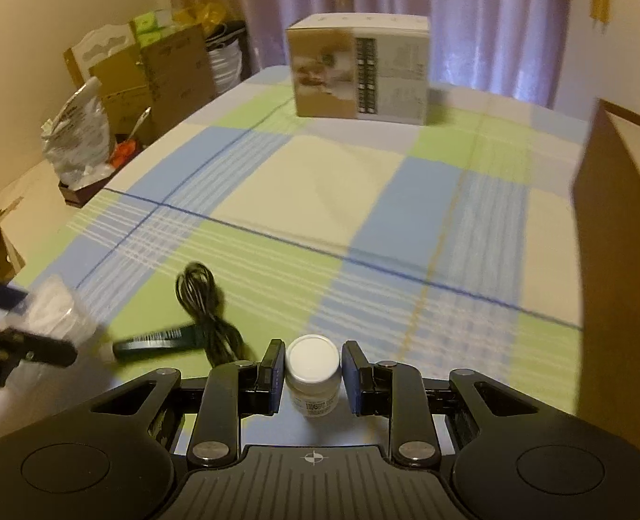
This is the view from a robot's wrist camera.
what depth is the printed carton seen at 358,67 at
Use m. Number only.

0.397

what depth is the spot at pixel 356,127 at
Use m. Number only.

0.436

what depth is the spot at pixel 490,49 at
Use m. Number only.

1.086

